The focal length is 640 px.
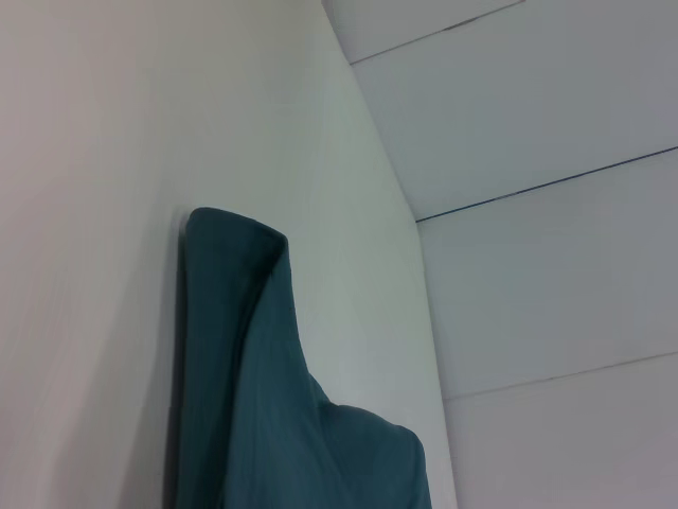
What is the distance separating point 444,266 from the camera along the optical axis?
1181mm

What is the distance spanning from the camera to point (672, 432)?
879 mm

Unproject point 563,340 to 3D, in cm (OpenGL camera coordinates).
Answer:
(36.1, -12.8, -101.5)

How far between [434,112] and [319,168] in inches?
18.78

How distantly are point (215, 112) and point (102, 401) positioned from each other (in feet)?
0.778

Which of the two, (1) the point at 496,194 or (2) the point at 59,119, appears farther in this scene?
(1) the point at 496,194

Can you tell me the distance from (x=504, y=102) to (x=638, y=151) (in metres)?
0.272

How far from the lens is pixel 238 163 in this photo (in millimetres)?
440

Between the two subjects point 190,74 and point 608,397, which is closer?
point 190,74

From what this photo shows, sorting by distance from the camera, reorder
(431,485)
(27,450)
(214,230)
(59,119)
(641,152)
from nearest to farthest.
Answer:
(27,450), (59,119), (214,230), (431,485), (641,152)

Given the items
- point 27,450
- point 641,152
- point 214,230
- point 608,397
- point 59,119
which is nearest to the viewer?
point 27,450

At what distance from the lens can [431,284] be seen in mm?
1169

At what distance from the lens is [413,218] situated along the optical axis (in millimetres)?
1242

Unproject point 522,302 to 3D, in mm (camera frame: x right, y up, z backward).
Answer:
(318, -73, -1080)

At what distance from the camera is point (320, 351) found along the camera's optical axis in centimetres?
49.9

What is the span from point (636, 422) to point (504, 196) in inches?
18.52

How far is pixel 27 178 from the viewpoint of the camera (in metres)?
0.236

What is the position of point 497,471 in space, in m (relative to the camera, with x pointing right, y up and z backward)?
(0.238, -0.306, -0.937)

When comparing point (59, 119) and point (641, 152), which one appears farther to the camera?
point (641, 152)

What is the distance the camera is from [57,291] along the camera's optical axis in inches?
9.26

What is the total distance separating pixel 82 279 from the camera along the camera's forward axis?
251 mm

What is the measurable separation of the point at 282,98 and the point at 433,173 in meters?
0.619

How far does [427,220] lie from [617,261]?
348 mm
